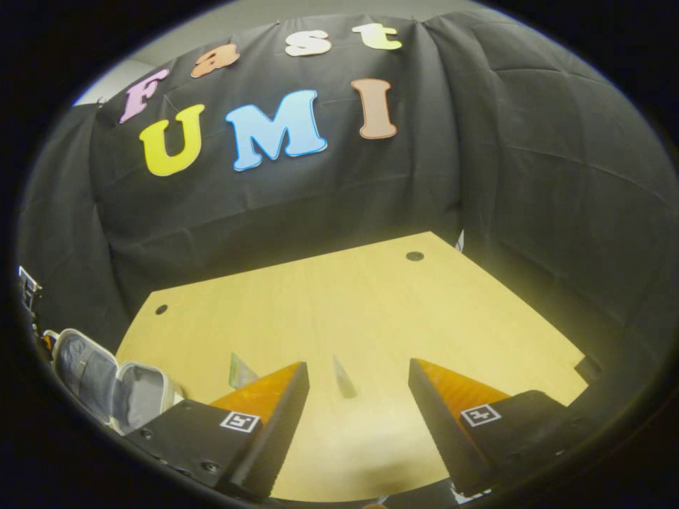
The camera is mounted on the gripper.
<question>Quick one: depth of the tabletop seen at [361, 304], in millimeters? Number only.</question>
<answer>482</answer>
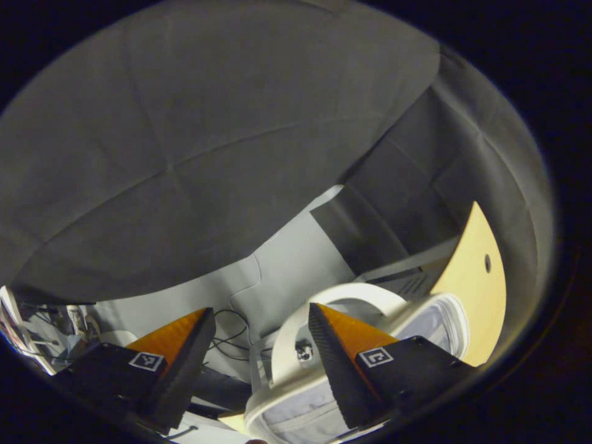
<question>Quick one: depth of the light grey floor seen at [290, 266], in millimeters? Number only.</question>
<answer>1192</answer>
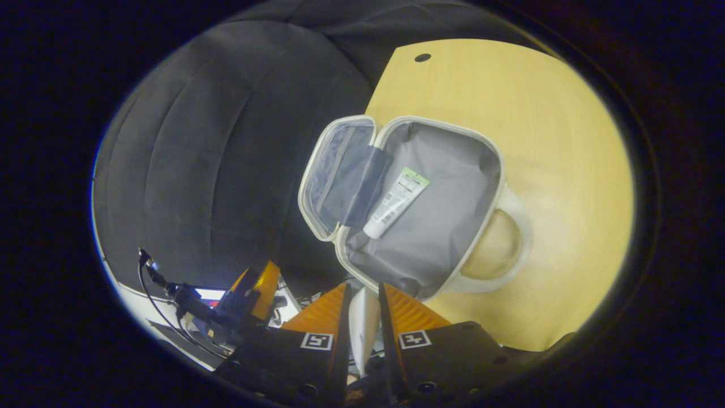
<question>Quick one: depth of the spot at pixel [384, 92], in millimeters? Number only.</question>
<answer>406</answer>
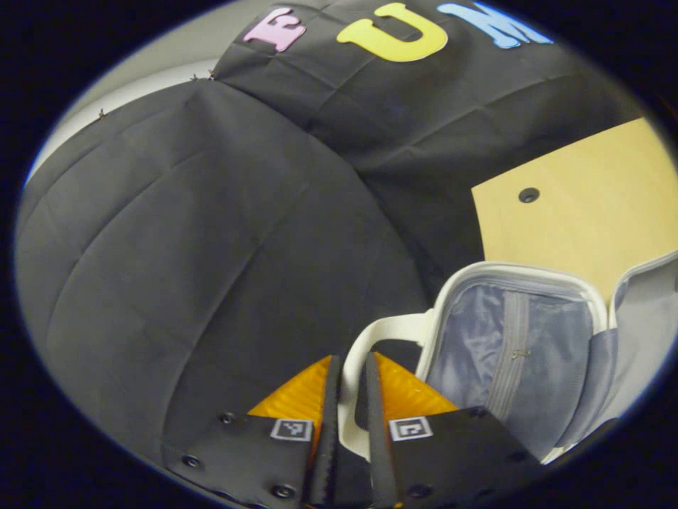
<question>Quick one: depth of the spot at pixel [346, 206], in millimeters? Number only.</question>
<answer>931</answer>
